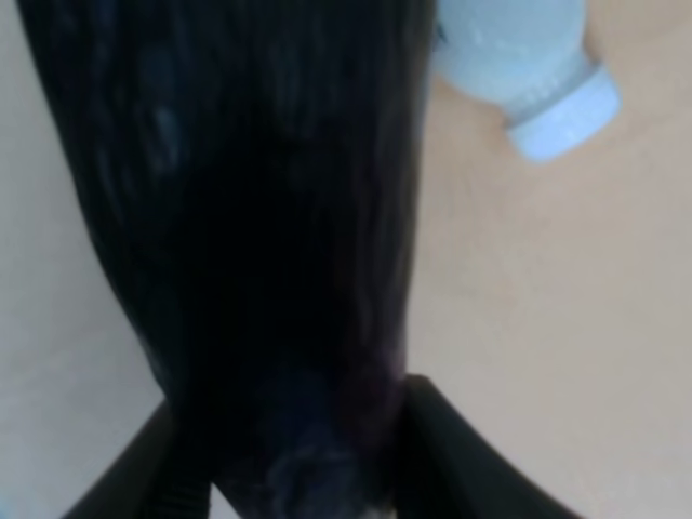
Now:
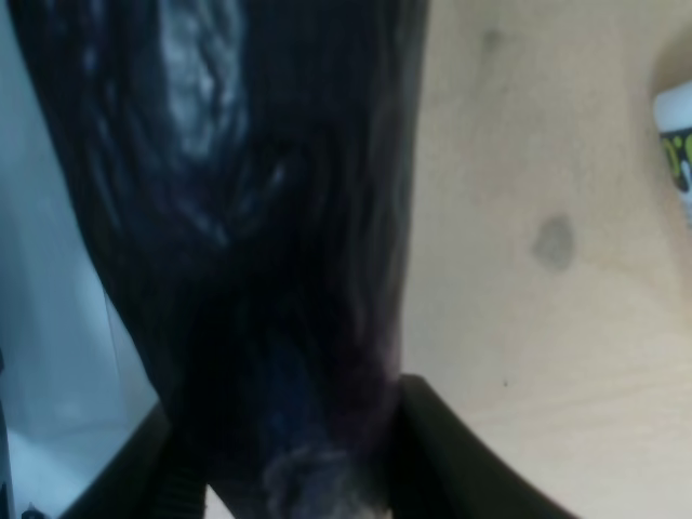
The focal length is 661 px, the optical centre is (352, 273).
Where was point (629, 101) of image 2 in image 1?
out of view
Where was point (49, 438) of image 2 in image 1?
out of view
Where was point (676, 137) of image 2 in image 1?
out of view
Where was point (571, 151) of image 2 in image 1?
out of view
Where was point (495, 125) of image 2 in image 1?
out of view
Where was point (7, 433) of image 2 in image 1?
out of view
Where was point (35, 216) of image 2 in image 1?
out of view
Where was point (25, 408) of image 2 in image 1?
out of view
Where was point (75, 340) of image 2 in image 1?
out of view
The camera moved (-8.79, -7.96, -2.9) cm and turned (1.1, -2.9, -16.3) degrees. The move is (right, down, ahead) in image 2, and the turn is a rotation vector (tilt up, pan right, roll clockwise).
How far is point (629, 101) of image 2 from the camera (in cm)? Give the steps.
Match in image 1: out of view, so can't triangulate
Estimated depth ≈ 28.3 cm
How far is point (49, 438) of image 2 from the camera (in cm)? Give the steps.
Match in image 1: out of view, so can't triangulate
Estimated depth ≈ 49.1 cm
